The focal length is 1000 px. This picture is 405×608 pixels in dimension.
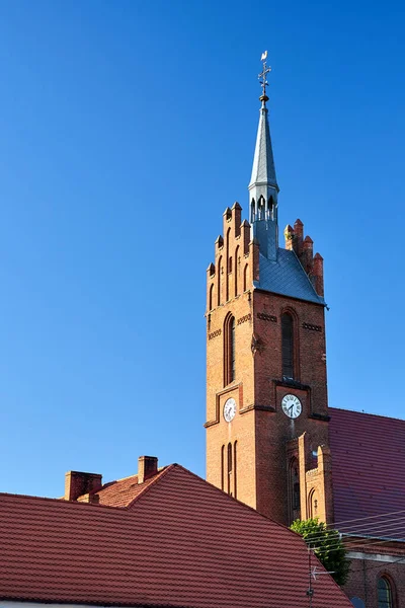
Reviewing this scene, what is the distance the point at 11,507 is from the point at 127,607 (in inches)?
188

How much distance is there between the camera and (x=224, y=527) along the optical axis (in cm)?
3634

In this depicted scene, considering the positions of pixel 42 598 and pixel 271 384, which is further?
pixel 271 384

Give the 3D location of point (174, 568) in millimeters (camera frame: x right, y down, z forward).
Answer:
(-905, 8602, 32562)

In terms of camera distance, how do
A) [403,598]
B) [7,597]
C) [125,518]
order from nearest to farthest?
[7,597]
[125,518]
[403,598]

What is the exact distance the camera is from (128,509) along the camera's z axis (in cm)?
3419

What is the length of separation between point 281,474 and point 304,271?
12400 mm

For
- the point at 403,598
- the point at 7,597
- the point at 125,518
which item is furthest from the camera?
the point at 403,598

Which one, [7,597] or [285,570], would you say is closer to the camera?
[7,597]

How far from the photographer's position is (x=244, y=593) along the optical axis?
33375 mm

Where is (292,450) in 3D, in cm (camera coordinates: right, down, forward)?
(448, 731, 5006)

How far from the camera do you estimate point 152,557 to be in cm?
3250

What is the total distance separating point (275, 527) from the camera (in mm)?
38219

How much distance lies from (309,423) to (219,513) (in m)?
16.1

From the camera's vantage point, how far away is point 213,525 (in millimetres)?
36062

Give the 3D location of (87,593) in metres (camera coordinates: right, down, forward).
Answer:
(-3.41, 8.57, 29.72)

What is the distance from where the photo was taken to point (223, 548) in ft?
115

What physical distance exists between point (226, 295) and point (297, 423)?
8.37 metres

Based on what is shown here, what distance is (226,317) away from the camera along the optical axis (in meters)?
54.7

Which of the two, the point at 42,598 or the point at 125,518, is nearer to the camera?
the point at 42,598

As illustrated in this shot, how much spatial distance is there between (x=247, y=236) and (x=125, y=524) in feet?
80.4

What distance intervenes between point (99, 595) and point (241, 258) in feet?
90.1

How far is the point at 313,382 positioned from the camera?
53.4 m
